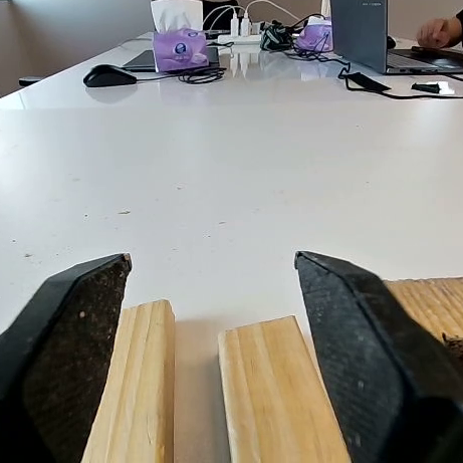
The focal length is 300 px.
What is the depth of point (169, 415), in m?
0.12
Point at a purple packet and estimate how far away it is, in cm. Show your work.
Location: (180, 50)
Endpoints: (153, 53), (206, 45)
Span in the image = √((206 − 153)² + (53 − 45)²) = 54 px
True span ≈ 11.3 cm
Distance = focal length × true span / span in the image = 300 × 11.3 / 54 = 62.8 cm
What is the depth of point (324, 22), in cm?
79.0
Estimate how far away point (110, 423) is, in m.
0.11
